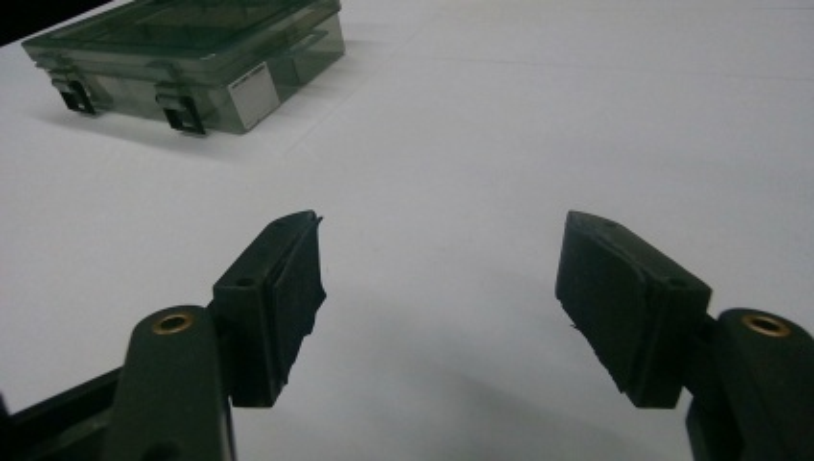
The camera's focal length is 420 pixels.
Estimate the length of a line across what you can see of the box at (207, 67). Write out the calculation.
Actual size ≈ 20.7 cm
Endpoints: (39, 67), (327, 67)
Size in the image = 327 − 39 = 288 px
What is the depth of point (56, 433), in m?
0.06
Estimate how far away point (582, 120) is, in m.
0.23
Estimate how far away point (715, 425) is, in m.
0.06
